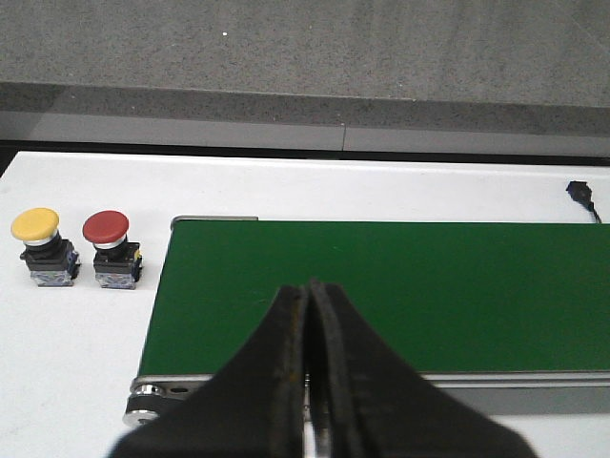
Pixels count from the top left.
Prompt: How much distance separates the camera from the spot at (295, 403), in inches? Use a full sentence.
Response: The spot at (295, 403) appears at a camera distance of 2.7 inches.

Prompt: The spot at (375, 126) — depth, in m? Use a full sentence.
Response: The range from the camera to the spot at (375, 126) is 0.583 meters.

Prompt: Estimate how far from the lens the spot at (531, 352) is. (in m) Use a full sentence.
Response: The depth of the spot at (531, 352) is 0.350 meters.

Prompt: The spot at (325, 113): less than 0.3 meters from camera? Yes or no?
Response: no

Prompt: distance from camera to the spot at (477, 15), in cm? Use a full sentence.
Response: In this image, the depth of the spot at (477, 15) is roughly 75.3 centimeters.

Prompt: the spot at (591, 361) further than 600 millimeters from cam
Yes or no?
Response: no

